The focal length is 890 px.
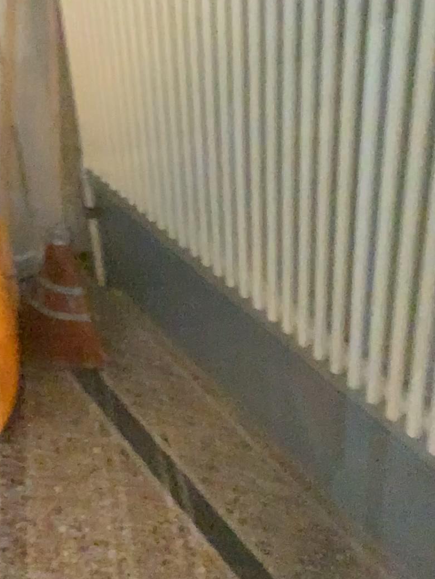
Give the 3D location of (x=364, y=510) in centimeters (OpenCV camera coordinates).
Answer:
(21, 32, 130)

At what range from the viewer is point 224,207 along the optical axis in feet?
5.50

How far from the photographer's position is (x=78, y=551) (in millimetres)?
1809

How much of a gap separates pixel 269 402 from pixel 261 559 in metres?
0.35

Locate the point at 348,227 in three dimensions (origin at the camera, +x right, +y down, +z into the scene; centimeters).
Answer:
(19, -9, 132)

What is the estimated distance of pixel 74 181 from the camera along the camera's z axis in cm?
245

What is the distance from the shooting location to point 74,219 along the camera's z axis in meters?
2.49

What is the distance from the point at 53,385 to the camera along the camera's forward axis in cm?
224

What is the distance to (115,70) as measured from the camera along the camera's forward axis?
6.19 feet

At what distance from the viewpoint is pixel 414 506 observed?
0.98m

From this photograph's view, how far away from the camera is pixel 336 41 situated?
0.89 meters

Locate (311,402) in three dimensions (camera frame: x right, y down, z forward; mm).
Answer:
(182, 220, 1755)

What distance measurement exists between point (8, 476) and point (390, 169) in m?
1.33

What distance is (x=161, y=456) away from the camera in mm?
2029
